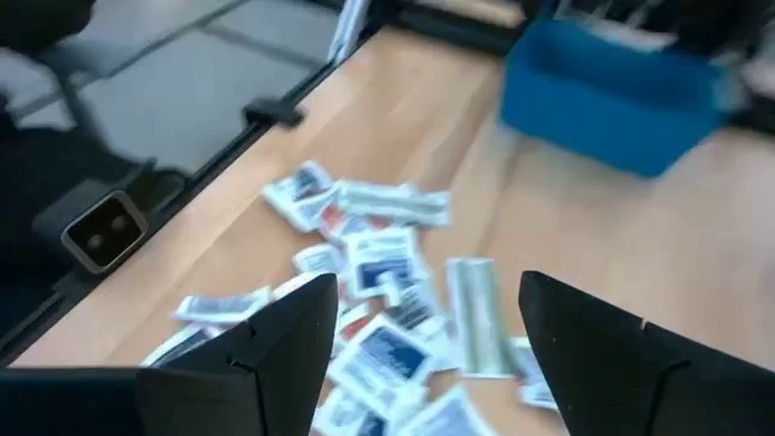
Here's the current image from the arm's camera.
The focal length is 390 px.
How far forward until the jaws are level with the blue bin at x=618, y=102? Answer in cm. A rough figure will do. Write numbers in words.
=> Twenty-six centimetres
Could you work out how far sideways the hand needs to shift to line up with the blue bin at x=618, y=102? Answer in cm. A rough figure will do. Write numbers in words.
=> Right by nineteen centimetres
In the left-right direction, how far is the white packet at x=200, y=309 from the fingers? Answer in cm. A rough figure will do. Write numbers in words.
=> Left by fourteen centimetres
In the wrist camera's image, what's the vertical gap between the white packet at x=200, y=309 and the gripper's pointing direction? Answer in cm. A rough figure will do. Write numbers in words.
=> Down by nine centimetres
How much reach is still needed along the approach axis to get level with the white packet at x=200, y=309? Answer in cm. A rough figure will do. Write numbers in words.
=> Twelve centimetres
In the wrist image, what vertical offset does the blue bin at x=618, y=102 have from the end effector's pointing axis? Answer in cm. A rough figure will do. Write numbers in words.
=> Up by three centimetres
